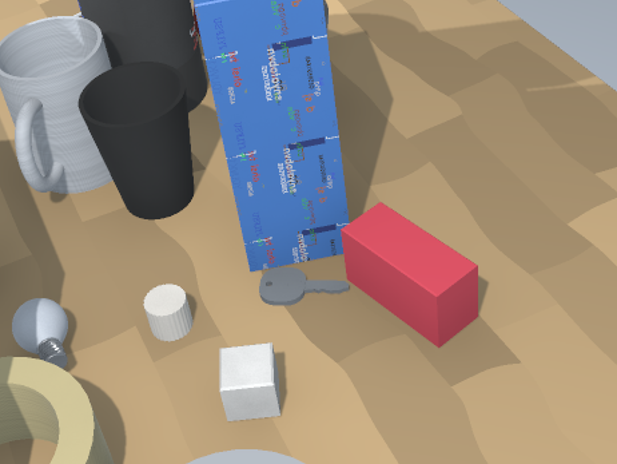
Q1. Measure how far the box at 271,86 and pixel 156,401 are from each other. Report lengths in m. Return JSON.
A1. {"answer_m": 0.181}

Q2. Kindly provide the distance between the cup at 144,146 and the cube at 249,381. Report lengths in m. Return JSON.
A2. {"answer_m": 0.168}

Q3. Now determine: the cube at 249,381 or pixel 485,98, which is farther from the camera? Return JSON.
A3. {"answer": "pixel 485,98"}

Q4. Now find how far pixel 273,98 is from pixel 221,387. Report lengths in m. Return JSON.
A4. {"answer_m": 0.152}

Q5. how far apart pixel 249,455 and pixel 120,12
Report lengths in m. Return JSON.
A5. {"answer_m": 0.321}

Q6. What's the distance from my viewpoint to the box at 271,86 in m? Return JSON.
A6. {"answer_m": 0.543}

